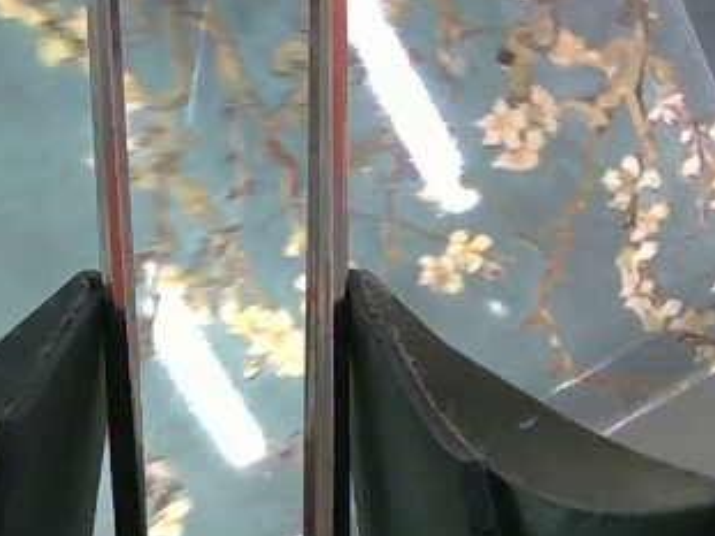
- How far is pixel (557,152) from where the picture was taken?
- 28.3cm
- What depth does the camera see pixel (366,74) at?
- 26.0cm
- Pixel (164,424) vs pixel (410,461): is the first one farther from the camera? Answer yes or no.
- yes
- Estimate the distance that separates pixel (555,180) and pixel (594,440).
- 20.5cm
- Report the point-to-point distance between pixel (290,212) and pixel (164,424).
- 7.4cm
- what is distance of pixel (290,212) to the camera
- 26.3cm
